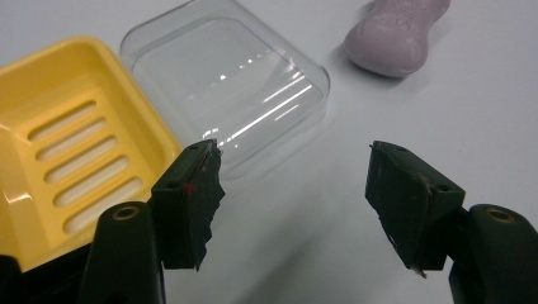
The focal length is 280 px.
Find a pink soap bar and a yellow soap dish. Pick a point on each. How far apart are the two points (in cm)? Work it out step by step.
Pink soap bar: pixel (397, 34), depth ≈ 16.4 cm
Yellow soap dish: pixel (70, 157), depth ≈ 15.9 cm
Gap across the image ≈ 20.6 cm
Depth gap = 16.4 - 15.9 = 0.5 cm
Straight-line distance = √(gap across the image² + depth gap²) = √(20.6² + 0.5²) = 20.6 cm
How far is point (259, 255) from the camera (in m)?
0.136
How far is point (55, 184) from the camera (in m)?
0.151
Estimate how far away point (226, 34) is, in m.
0.219
